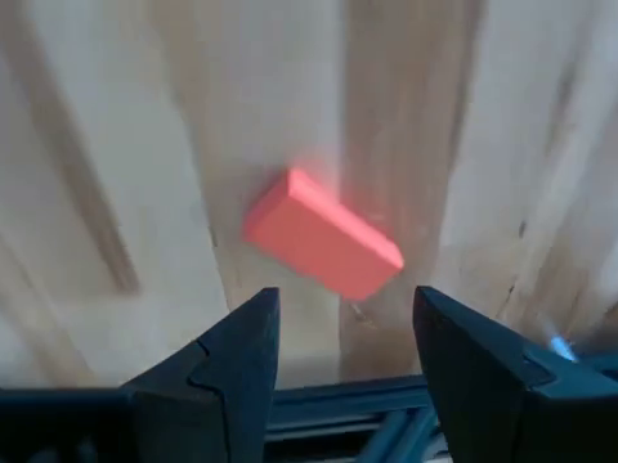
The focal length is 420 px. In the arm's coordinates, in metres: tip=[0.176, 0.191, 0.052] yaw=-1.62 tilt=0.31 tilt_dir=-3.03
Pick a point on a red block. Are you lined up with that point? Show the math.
Red block: pixel (301, 226)
Spot straight below the gripper: (331, 180)
Error right in the image ≈ -0.011 m
Error up in the image ≈ -0.013 m
Image right, in the arm's axes = (cos(yaw), sin(yaw)) = (cos(-1.62), sin(-1.62)) = (-0.049, -0.999)
Image up, in the arm's axes = (-sin(yaw), cos(yaw)) = (0.999, -0.049)
Move = error right × image right + error up × image up = -0.011 × (-0.049, -0.999) + (-0.013) × (0.999, -0.049) = (-0.012, 0.012) m
New position = tip + move = (0.176, 0.191) + (-0.012, 0.012) = (0.164, 0.203) m
Distance to move = √((-0.012)² + 0.012²) = 0.017 m
Lined up (within 0.02 m)? 0.017 < 0.02, so yes
